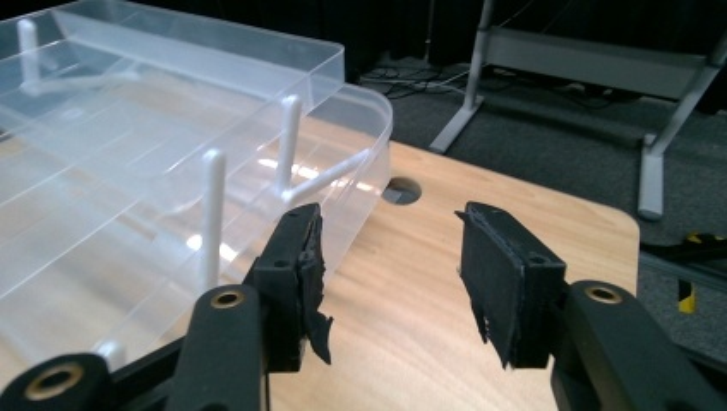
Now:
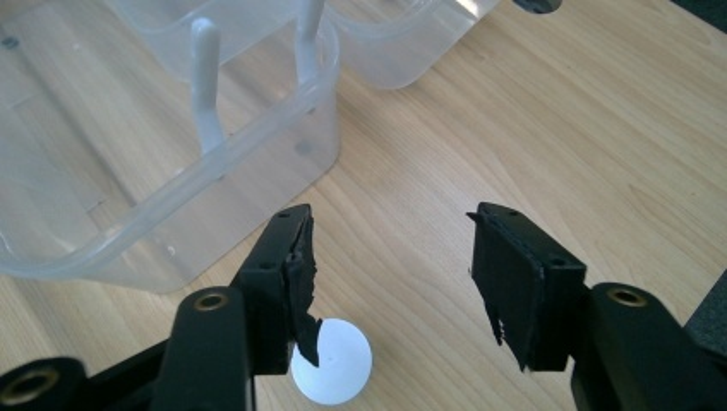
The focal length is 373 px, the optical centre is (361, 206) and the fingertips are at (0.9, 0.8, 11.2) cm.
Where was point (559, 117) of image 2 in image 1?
[450, 284]
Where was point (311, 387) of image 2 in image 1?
out of view
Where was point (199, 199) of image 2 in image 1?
out of view
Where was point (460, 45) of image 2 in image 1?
[354, 245]
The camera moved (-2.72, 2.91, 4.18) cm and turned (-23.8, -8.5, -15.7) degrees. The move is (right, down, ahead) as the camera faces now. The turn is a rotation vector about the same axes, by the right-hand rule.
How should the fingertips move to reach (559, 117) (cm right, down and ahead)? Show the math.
Match in image 1: (450, 284)
Lens distortion: small
Corrected for the turn = (450, 284) rotated by (23.8, 8.5, 15.7) degrees = (505, 159)
Disparity in x = 505 - 559 = -54 px
Pixels from centre = 505 - 361 = 144 px
Depth = (focal length * move right - pixels from centre * move ahead) / disparity = (373 * (-2.72) - 144 * 4.18) / (-54) = (-1014.56 - 601.92) / (-54) = -1616.48 / (-54) = 29.9 cm
Right of the camera = (x - centre x) * depth / focal length = (559 - 361) * 29.9 / 373 = 15.9 cm
Down from the camera = (y - centre y) * depth / focal length = (117 - 206) * 29.9 / 373 = -7.1 cm
From the fingertips = (right, down, depth) - fingertips = (15.9, -7.1, 29.9) - (0.9, 0.8, 11.2) = (15.0, -7.9, 18.7) cm
Would closing now pinch that exact spot? no
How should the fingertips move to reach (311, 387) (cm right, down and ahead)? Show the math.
Match in image 1: out of view, so can't triangulate
Depth ≈ 17.7 cm
Right of the camera = (x - centre x) * depth / focal length = (311 - 361) * 17.7 / 373 = -2.4 cm
Down from the camera = (y - centre y) * depth / focal length = (387 - 206) * 17.7 / 373 = 8.6 cm
From the fingertips = (right, down, depth) - fingertips = (-2.4, 8.6, 17.7) - (0.9, 0.8, 11.2) = (-3.3, 7.8, 6.5) cm
Would closing now pinch that exact spot? no
